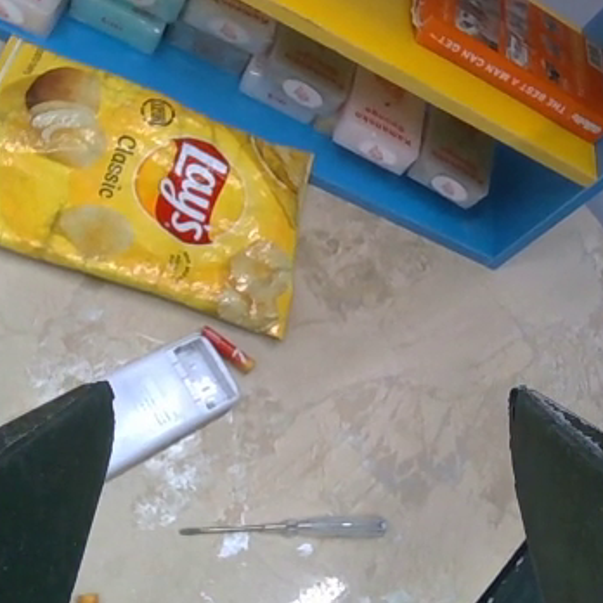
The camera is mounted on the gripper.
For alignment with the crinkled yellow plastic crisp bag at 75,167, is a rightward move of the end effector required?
Nope
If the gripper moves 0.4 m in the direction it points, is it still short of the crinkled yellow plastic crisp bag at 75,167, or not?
Nope
